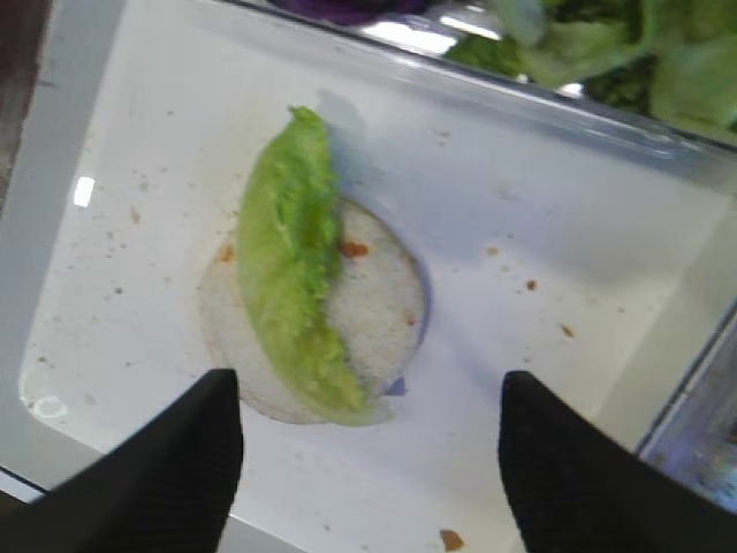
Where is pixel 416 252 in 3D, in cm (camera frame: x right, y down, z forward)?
(1.7, -0.3, 21.9)

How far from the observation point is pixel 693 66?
0.510ft

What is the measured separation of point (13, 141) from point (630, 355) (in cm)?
25.3

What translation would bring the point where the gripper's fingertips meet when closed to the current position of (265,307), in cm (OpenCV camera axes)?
(-3.8, -1.6, 8.5)

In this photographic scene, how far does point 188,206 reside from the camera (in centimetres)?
23.0

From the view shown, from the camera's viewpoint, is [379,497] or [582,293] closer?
[582,293]

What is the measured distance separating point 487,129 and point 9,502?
0.886 ft

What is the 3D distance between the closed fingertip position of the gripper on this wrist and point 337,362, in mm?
96

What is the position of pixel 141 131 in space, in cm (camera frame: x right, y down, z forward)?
(-9.3, -5.1, 22.7)

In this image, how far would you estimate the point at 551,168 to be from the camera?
0.669 feet

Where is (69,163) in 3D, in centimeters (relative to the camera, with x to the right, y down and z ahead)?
(-12.5, -4.0, 23.4)

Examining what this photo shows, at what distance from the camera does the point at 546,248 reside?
210 mm

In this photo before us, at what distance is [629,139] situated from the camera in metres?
0.20

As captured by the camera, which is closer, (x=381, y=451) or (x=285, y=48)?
(x=285, y=48)

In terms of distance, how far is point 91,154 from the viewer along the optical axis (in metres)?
0.23

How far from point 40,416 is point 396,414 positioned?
16.8cm

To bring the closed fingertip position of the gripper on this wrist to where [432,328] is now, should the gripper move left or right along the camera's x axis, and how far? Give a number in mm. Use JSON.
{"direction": "right", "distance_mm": 24}

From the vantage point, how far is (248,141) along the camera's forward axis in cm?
22.0

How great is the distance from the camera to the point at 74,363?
25.6cm

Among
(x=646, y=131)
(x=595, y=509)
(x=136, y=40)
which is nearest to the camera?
(x=595, y=509)

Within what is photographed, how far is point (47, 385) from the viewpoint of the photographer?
0.857 feet

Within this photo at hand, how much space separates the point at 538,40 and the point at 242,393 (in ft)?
0.56

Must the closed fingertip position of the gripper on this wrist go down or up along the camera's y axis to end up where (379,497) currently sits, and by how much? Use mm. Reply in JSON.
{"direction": "down", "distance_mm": 70}

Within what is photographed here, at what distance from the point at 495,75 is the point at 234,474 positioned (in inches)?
6.01

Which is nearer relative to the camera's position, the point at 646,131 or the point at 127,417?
the point at 646,131

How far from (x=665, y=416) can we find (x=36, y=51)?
0.28 metres

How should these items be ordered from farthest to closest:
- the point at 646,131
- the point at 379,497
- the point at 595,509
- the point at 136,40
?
the point at 379,497 → the point at 136,40 → the point at 646,131 → the point at 595,509
